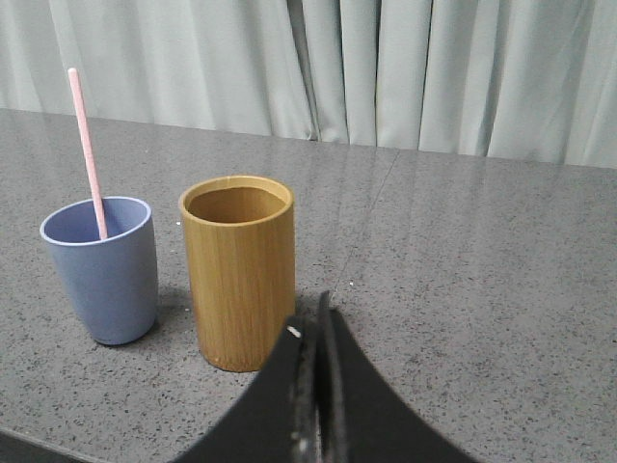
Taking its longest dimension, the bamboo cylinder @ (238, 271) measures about 15.1 cm.
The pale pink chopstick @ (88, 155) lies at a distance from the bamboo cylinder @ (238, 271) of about 17.4 cm.
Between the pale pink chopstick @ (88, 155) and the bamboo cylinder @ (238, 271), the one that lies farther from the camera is the pale pink chopstick.
